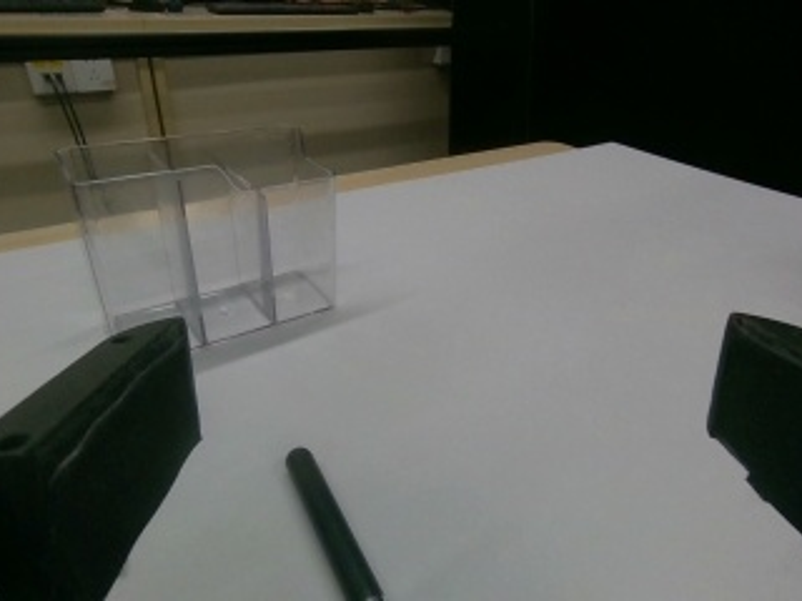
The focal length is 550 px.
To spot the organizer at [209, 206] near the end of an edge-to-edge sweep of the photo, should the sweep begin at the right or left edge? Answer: right
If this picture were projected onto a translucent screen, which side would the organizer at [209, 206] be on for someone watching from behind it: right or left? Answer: right
